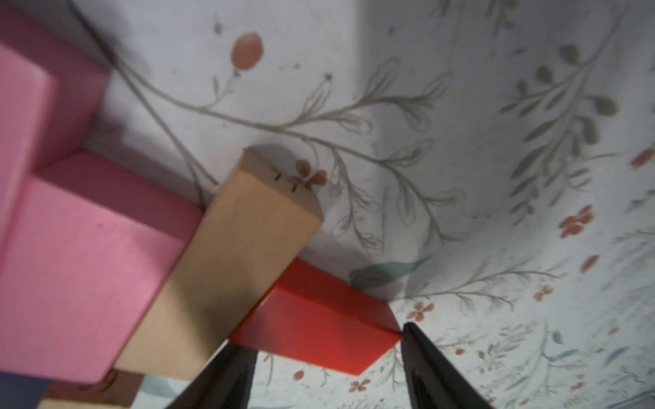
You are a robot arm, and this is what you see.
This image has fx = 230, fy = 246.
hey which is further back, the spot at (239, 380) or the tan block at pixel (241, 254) the spot at (239, 380)
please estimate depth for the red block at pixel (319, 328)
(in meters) around 0.077 m
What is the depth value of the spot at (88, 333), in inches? around 2.4 in
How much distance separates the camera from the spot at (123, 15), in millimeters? around 45 mm
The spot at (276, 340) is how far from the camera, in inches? around 3.0 in
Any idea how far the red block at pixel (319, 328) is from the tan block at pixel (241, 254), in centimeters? around 3.8 cm
